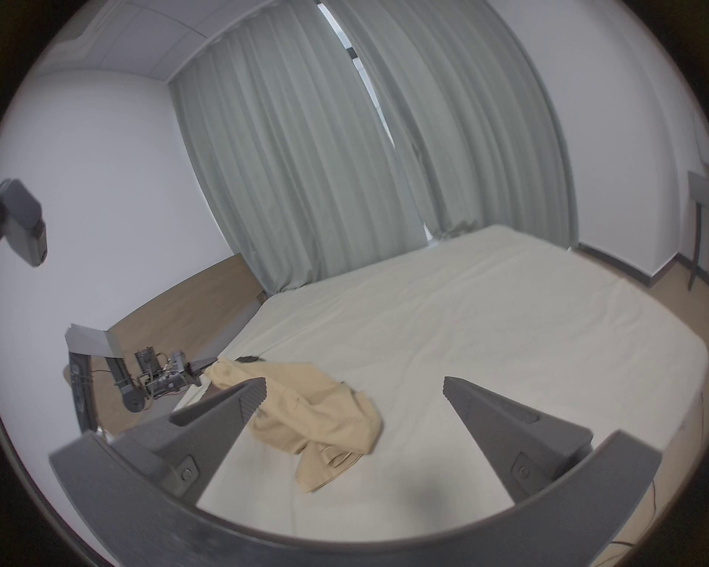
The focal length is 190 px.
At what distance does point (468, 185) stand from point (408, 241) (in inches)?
22.68

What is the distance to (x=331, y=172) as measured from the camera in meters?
1.174

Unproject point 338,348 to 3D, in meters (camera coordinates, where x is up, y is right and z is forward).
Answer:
(-0.232, -0.059, 0.676)

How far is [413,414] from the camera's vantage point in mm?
357

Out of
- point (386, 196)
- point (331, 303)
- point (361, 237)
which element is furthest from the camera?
point (361, 237)

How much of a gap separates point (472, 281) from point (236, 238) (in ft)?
5.478

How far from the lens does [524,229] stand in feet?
3.613

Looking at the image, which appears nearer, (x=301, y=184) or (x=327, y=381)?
(x=327, y=381)

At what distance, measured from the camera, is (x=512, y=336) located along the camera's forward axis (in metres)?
0.406

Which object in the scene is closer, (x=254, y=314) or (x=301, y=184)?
(x=301, y=184)

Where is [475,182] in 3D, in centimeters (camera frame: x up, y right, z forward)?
(69.7, 82.8, 107.8)

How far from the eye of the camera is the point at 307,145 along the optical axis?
1.118 metres

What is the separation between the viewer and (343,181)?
1.197 meters

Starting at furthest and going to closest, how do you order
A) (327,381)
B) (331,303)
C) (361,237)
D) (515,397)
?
(361,237)
(331,303)
(327,381)
(515,397)

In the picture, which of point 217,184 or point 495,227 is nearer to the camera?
point 495,227

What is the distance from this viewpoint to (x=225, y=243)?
1452 mm

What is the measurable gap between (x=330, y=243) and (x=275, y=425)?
47.32 inches

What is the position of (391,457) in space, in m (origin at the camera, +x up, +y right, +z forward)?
(-0.337, 0.073, 0.290)

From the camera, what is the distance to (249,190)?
4.207 feet

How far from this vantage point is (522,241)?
81.1 centimetres

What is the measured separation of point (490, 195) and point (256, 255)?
189.6cm

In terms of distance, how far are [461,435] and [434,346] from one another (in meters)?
0.259

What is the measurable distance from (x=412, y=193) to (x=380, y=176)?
0.243 metres
